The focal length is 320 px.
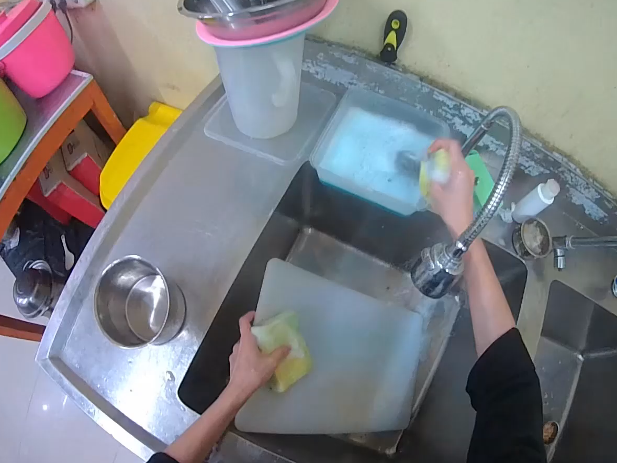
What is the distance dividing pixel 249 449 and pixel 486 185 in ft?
1.929

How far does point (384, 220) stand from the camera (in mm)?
668

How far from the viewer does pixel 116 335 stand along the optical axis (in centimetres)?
44.2

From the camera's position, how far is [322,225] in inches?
30.81

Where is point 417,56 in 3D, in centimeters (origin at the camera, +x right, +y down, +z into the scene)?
(18.1, -30.0, 46.9)

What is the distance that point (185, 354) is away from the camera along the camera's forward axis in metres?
0.427

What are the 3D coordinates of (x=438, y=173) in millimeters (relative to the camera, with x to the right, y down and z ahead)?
(170, -77, 394)

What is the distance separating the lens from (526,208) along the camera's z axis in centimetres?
47.8

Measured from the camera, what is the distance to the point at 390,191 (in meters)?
0.506

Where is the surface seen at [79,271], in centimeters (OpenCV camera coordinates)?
(-38.6, 6.4, 43.8)

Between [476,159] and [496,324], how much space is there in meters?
0.322

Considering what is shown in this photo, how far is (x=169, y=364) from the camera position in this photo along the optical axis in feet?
1.371

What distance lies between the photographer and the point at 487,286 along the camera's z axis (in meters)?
0.353

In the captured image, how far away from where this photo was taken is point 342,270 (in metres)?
0.784
